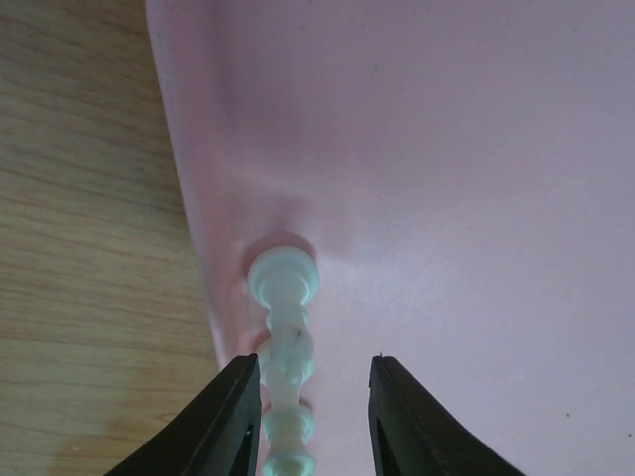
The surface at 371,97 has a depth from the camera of 8.9 cm.
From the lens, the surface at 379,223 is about 10.7 cm away.
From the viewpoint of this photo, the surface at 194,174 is 9.4 cm away.
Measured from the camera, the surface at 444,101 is 9.2 cm away.
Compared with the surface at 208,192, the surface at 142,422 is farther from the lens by 4.7 cm.
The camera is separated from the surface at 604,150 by 10.4 cm.
